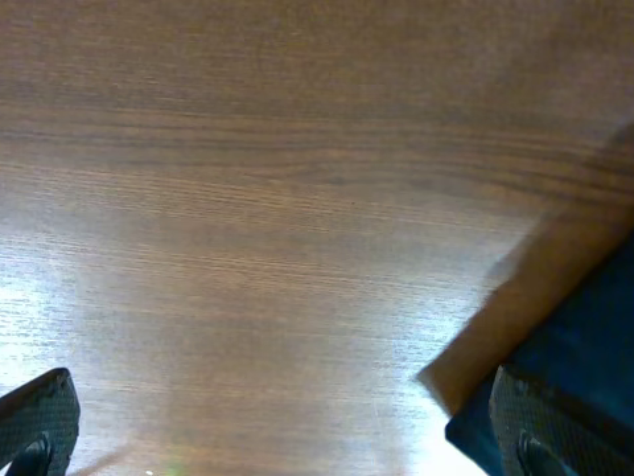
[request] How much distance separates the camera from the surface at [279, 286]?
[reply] About 0.287 m
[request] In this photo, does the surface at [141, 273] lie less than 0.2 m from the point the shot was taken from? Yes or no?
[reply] No
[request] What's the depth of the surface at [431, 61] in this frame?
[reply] About 0.241 m
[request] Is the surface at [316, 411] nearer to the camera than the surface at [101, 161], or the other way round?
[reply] The surface at [101, 161]
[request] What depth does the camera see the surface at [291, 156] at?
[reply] About 0.255 m
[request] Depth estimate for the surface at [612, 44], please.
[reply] About 0.245 m
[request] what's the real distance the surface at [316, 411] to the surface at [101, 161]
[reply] About 0.236 m
